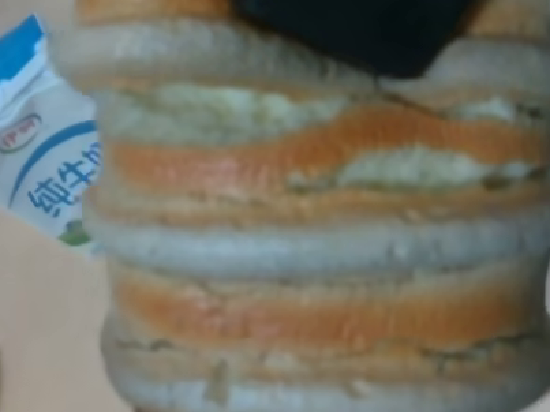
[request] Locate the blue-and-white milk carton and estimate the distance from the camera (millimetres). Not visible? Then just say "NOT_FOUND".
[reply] (21, 141), 349 mm
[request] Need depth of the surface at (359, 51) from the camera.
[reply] roughly 94 mm
